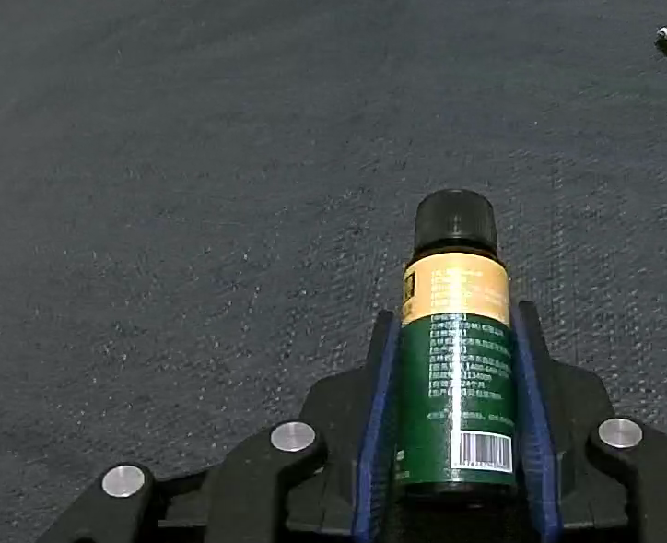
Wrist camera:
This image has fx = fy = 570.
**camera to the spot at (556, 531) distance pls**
0.064 metres

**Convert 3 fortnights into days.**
3 fortnights is 42 days.

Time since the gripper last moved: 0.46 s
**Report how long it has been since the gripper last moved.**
It has been 0.46 s since the gripper last moved.

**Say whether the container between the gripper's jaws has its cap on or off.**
Its cap is on.

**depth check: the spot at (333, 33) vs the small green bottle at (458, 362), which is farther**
the spot at (333, 33)

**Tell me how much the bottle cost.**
I can't tell what the bottle cost from a photo.

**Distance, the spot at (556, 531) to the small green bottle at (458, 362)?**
0.042 metres

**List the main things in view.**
A small bottle with a printed label, a black gripper with blue pads, and a dark cloth-like surface are in view.

